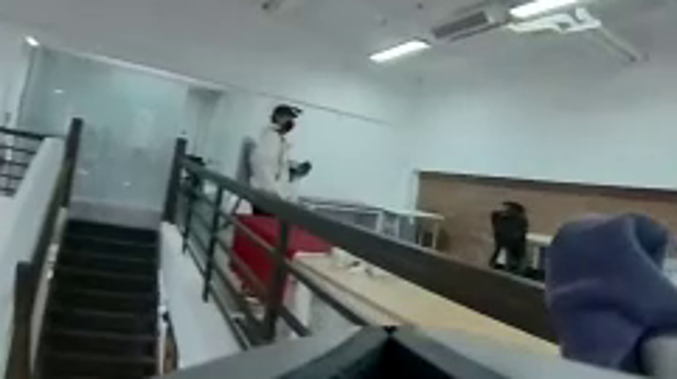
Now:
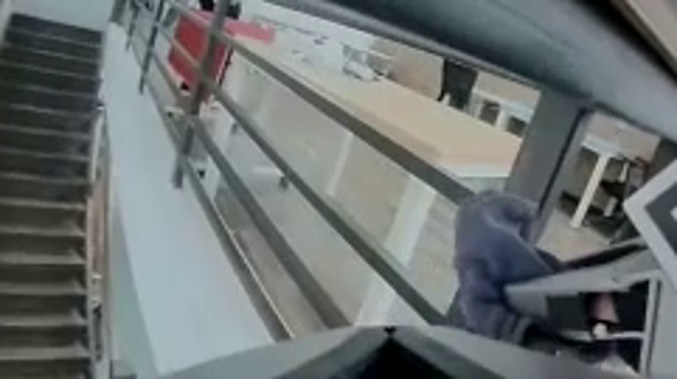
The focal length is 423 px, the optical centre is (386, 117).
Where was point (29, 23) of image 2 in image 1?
[86, 228]
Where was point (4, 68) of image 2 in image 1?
[65, 274]
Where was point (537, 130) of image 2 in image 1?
out of view
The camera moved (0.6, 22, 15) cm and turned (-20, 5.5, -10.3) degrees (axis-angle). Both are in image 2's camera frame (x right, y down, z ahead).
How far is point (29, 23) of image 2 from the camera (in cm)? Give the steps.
In image 1: (86, 228)
Lens distortion: too large to triangulate
Estimated depth ~ 419.5 cm
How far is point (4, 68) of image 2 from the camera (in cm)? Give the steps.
In image 1: (65, 274)
Lens distortion: too large to triangulate
Estimated depth ~ 369.9 cm
